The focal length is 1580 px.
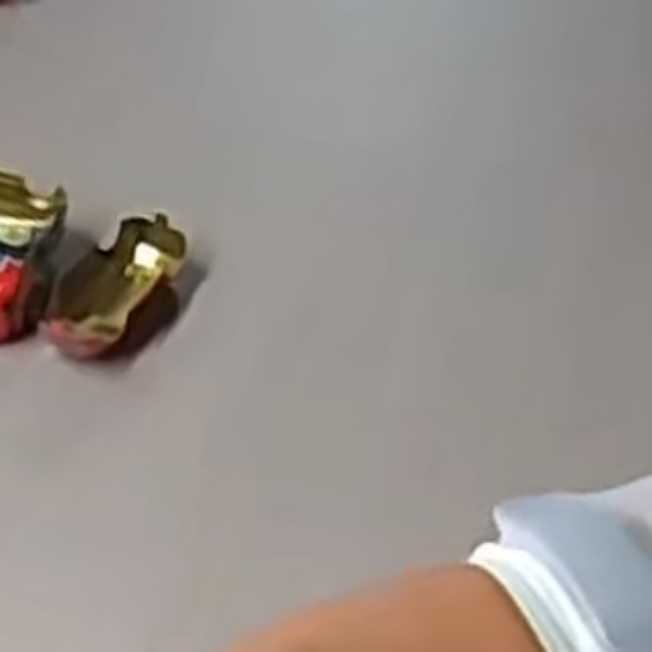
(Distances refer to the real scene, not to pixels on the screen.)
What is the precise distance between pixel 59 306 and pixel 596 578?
244mm

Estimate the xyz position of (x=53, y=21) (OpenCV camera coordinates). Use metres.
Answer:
(-0.119, -0.133, 0.681)

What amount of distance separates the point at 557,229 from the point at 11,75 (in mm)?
254

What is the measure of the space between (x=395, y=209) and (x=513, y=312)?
3.33 inches

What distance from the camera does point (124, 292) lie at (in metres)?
0.548

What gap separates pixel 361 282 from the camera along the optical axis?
2.381 ft

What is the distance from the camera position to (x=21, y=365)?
20.54 inches

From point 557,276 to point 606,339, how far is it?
4.7 centimetres

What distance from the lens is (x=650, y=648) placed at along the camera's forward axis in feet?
1.131

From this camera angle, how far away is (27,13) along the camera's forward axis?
679mm

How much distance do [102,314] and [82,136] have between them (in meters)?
0.171

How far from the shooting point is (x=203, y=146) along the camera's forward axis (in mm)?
688

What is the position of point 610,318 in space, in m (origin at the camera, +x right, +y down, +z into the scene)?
(0.135, -0.004, 0.756)

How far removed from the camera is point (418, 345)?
74.8cm

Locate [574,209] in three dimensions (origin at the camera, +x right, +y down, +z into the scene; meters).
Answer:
(0.112, -0.053, 0.717)

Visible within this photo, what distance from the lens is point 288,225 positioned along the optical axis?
0.706 m

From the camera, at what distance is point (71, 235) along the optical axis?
56.4 centimetres
